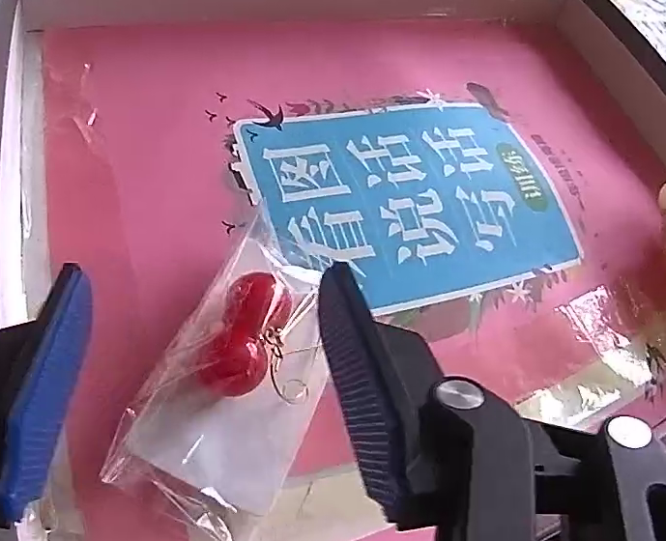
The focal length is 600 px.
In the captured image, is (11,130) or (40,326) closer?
(40,326)

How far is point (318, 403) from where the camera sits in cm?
16.3

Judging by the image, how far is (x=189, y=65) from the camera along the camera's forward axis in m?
0.218

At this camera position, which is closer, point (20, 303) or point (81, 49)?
point (20, 303)

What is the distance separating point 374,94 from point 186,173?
0.091m

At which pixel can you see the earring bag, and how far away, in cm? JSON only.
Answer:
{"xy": [222, 411], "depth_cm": 14.5}

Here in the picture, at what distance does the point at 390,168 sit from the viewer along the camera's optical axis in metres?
0.214

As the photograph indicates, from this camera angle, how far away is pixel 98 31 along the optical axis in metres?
0.213

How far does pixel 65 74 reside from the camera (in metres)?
0.198

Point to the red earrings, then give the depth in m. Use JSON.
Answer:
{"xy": [246, 333], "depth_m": 0.144}

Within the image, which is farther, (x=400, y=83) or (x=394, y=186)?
(x=400, y=83)

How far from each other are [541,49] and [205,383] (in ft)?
0.843

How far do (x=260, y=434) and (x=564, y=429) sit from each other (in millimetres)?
83

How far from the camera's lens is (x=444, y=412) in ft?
0.270

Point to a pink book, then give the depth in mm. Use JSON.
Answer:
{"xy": [164, 121], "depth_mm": 201}

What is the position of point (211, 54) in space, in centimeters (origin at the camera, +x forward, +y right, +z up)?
(22.5, -4.8, 8.7)

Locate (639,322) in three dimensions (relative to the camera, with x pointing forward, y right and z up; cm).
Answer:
(21.4, 12.2, -2.6)

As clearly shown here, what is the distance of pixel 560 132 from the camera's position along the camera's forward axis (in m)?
0.261

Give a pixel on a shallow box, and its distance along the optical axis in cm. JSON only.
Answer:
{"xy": [0, 140], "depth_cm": 15.2}

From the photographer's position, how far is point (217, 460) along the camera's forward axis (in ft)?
0.462

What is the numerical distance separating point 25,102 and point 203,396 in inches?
4.99
